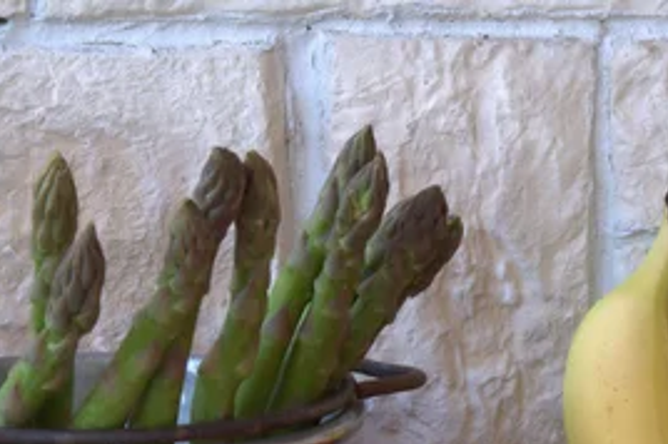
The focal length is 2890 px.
> Give me the depth of the asparagus bunch seen at (300,278).
A. 2.337 metres
B. 0.949 metres
C. 1.489 metres
B
> the spot at (387,412) further than 3 metres from cam
A. No
B. Yes
A
> State how much farther from the camera the spot at (392,442) is than the spot at (213,203).
A. 0.090 metres
B. 0.402 metres
C. 0.190 metres
D. 0.042 metres
C
> If you stretched a string from the asparagus bunch seen at (300,278) straight to the spot at (213,203), how long would it be?
A. 0.156 metres
B. 0.043 metres
C. 0.023 metres
D. 0.082 metres
B
